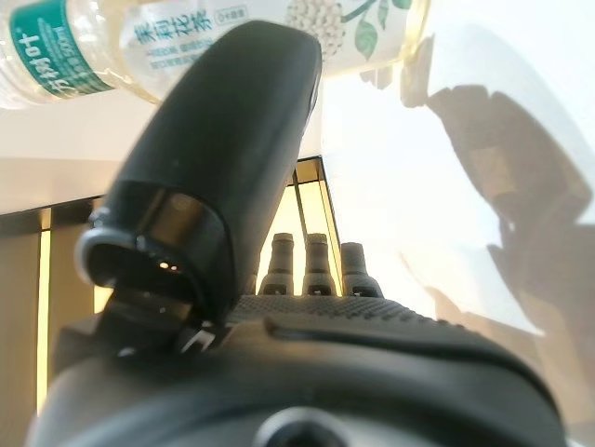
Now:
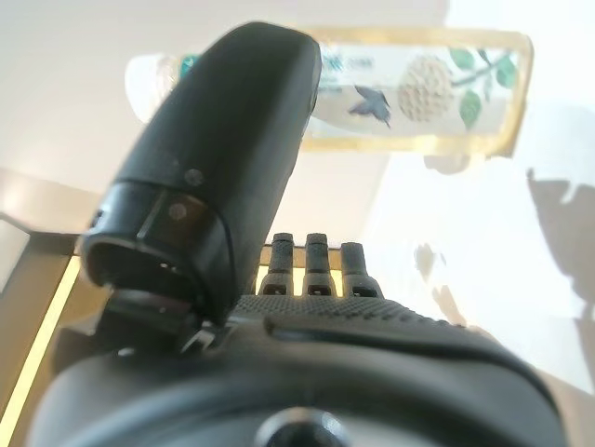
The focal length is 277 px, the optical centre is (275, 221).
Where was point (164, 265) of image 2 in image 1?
on the gripper
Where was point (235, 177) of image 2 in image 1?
on the gripper
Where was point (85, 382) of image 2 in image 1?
on the gripper
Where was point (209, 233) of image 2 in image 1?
on the gripper
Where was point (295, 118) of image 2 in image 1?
on the gripper
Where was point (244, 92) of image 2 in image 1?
on the gripper
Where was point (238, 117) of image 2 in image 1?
on the gripper
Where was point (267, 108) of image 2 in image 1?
on the gripper
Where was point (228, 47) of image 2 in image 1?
on the gripper
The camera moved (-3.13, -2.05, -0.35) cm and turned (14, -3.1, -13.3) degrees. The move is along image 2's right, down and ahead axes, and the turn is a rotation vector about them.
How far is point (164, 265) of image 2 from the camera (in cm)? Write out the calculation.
In image 1: it moves with the camera, so can't triangulate
Estimated depth ≈ 5.5 cm
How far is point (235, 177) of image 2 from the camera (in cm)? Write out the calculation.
In image 1: it moves with the camera, so can't triangulate
Estimated depth ≈ 6.2 cm
